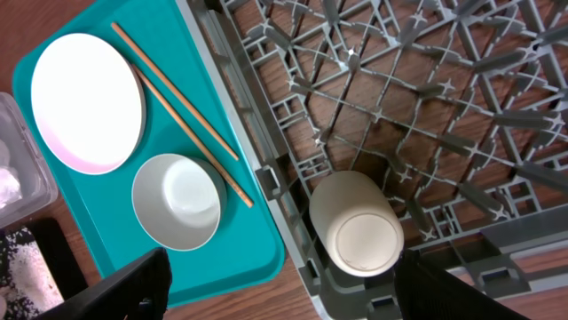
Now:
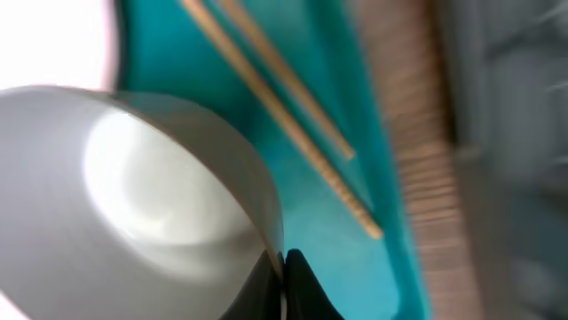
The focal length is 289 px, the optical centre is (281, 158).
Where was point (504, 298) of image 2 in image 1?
hidden
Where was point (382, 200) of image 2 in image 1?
[254, 182]
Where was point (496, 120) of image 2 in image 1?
[296, 143]
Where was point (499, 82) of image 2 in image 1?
[292, 126]
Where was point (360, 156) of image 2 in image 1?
[240, 160]
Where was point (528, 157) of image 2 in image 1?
[314, 160]
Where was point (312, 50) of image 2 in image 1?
[218, 116]
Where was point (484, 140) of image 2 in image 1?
[293, 152]
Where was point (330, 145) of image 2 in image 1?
[229, 156]
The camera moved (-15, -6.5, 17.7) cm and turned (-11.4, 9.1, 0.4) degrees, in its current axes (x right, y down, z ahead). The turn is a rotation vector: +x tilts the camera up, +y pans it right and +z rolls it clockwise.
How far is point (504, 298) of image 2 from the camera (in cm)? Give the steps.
Same point in image 1: hidden, so can't triangulate
Depth ≈ 19.3 cm
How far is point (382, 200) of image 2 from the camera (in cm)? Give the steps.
Same point in image 1: (254, 182)
Lens distortion: small
With the camera's turn undone = (254, 182) rotated by (11.4, -9.1, -0.4) degrees = (206, 124)
Disparity in x = 206 − 382 = -176 px
Pixels from centre = 206 − 281 = -75 px
Depth = (focal length × move right − pixels from centre × move ahead) ÷ disparity = (289 × (-15) − (-75) × 17.7) ÷ (-176) = (-4335 − (-1327.5)) ÷ (-176) = -3007.5 ÷ (-176) = 17.1 cm
